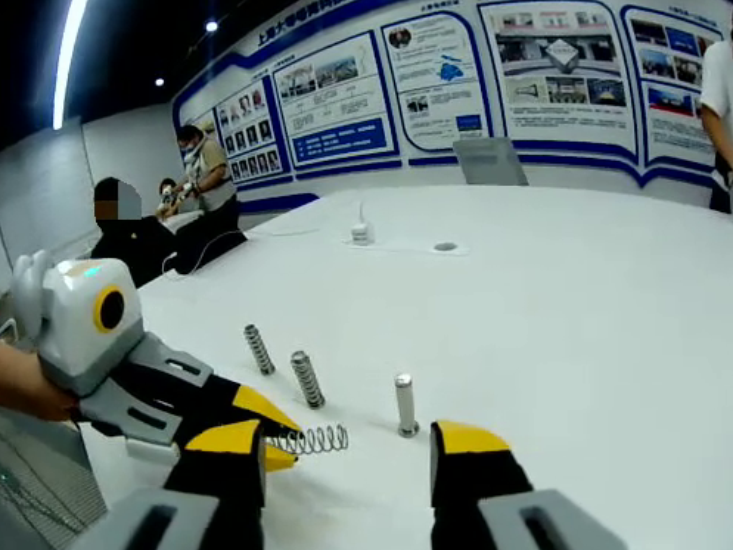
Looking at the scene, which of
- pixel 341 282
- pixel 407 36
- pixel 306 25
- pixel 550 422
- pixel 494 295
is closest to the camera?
pixel 550 422

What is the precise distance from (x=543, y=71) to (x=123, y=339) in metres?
2.293

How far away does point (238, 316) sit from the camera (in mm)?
441

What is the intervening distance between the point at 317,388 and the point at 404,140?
92.67 inches

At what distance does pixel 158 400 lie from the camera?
6.23 inches

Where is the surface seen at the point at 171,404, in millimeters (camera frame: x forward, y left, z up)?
(160, 126, -85)

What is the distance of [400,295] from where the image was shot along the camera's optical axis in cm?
41.7

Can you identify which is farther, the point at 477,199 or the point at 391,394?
the point at 477,199

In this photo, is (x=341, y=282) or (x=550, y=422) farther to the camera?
(x=341, y=282)

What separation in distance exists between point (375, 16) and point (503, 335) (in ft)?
8.413

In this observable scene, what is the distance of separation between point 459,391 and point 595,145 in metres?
2.128

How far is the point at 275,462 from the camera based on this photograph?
0.477 ft

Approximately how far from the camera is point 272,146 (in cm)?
302.5

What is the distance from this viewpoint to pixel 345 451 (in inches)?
8.19

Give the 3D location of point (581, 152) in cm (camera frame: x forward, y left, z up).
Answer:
(158.2, -144.3, 81.1)

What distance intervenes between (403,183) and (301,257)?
6.662 ft

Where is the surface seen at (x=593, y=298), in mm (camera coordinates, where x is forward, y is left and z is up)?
(316, -288, -28)

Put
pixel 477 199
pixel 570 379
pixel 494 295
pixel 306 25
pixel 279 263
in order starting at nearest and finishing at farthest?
pixel 570 379 < pixel 494 295 < pixel 279 263 < pixel 477 199 < pixel 306 25

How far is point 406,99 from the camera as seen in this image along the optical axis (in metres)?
2.078

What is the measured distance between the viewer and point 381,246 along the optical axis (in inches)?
23.74

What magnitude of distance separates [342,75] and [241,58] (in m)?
1.447

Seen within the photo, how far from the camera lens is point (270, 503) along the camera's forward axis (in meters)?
0.168
